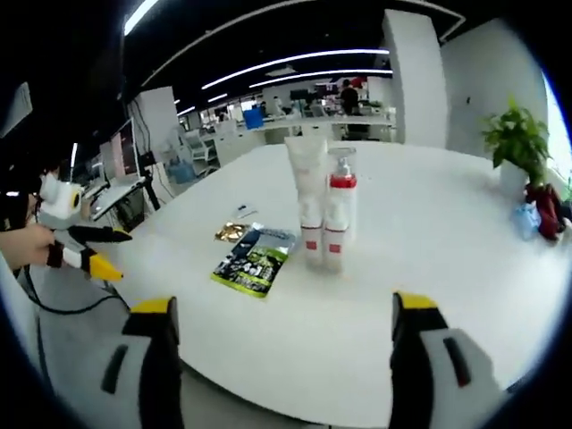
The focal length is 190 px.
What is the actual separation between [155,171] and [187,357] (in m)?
2.177

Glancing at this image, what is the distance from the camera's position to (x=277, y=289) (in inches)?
10.20

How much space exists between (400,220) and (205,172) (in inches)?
147.19

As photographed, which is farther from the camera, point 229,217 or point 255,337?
point 229,217

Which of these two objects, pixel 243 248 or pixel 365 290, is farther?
pixel 243 248

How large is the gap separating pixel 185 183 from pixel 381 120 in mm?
3607

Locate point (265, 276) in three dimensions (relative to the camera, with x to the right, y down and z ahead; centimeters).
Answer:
(-2.9, 9.9, 28.0)

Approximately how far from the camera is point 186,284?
282 mm

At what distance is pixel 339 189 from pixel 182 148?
406.4 cm

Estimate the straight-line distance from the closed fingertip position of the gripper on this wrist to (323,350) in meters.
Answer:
0.114

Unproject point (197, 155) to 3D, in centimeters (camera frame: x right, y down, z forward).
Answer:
(-170.2, -113.2, 330.1)

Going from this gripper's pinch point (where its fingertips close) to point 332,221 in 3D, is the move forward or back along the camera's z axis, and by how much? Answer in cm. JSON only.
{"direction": "forward", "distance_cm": 9.4}

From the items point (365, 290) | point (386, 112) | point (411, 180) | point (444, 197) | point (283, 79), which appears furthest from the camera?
point (283, 79)

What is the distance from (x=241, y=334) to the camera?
0.654ft

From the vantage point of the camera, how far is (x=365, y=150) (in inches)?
32.08

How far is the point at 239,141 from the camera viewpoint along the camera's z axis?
8.977 feet

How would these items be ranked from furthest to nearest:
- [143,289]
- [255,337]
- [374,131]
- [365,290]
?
[374,131], [143,289], [365,290], [255,337]

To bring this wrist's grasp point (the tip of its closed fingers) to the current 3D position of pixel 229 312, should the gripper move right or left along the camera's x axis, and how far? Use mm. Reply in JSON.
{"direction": "left", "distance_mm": 89}

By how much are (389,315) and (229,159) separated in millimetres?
3159

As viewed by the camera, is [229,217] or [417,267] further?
[229,217]

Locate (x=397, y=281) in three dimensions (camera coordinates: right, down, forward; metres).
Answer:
(0.165, 0.099, 0.226)

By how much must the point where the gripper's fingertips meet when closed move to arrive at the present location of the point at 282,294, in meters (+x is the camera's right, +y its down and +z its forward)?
(-0.013, 0.060, 0.122)

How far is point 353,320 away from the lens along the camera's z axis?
194 millimetres

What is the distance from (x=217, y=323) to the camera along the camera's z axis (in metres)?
0.216

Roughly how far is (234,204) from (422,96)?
2676 millimetres

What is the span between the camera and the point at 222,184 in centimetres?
68.9

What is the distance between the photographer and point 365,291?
8.92 inches
